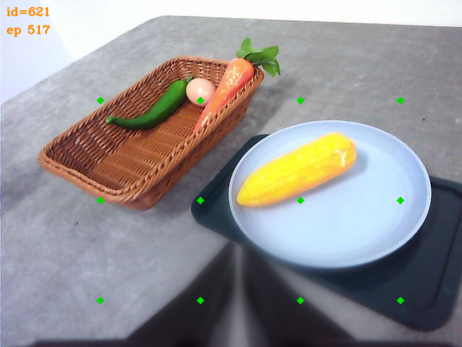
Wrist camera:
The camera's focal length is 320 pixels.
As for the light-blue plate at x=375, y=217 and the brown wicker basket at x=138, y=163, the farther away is the brown wicker basket.
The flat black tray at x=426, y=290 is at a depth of twenty-seven centimetres.
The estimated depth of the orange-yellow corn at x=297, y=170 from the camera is thirty-three centimetres.
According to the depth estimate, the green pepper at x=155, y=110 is fifty centimetres from the camera.
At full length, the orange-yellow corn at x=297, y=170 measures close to fourteen centimetres.
